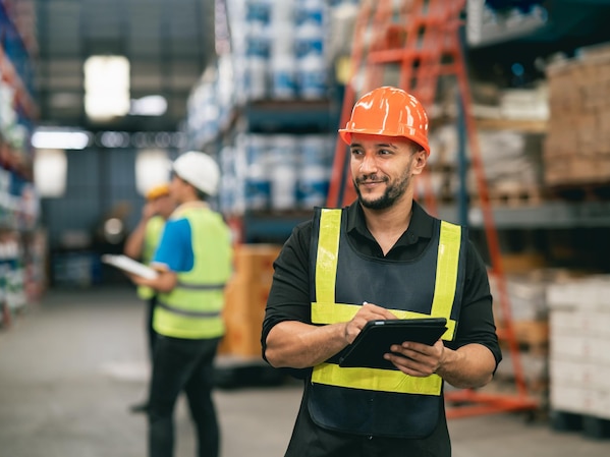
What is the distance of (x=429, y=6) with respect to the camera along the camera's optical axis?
22.9 ft

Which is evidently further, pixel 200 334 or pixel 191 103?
pixel 191 103

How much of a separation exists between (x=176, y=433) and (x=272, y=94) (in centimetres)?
354

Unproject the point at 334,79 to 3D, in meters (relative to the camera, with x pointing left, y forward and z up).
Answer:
(-0.29, 8.04, 1.45)

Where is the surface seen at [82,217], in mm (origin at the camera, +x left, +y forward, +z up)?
(6826, 25259, 344)

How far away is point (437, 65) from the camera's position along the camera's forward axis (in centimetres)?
655

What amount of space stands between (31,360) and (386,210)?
26.2 ft

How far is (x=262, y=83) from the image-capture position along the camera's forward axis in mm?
7998

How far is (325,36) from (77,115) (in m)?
17.4

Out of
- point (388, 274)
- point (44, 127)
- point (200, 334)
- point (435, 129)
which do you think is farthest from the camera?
point (44, 127)

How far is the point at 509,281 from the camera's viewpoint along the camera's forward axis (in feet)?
21.3

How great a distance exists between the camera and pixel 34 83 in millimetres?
18669

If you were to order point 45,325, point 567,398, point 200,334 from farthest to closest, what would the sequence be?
point 45,325, point 567,398, point 200,334

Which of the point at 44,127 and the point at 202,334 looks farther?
the point at 44,127

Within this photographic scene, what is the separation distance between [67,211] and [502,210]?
813 inches

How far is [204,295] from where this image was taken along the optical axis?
4251 millimetres

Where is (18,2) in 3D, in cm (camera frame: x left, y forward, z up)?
(529, 1517, 418)

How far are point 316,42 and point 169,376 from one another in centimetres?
493

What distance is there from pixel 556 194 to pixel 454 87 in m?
1.43

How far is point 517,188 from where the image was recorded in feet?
21.2

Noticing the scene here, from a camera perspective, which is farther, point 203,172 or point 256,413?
point 256,413

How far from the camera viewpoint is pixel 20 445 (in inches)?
220

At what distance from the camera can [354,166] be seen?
225 centimetres
